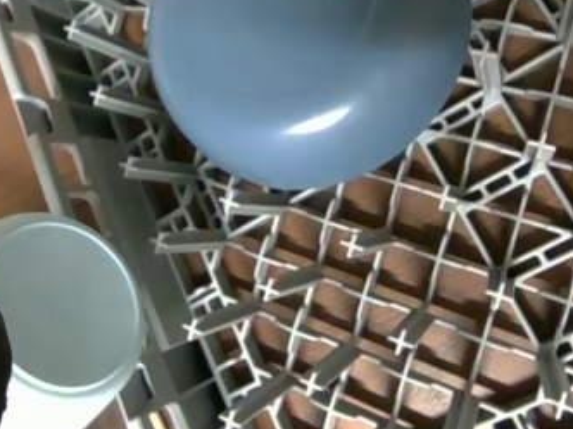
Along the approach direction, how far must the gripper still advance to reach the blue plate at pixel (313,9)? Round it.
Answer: Around 22 cm.
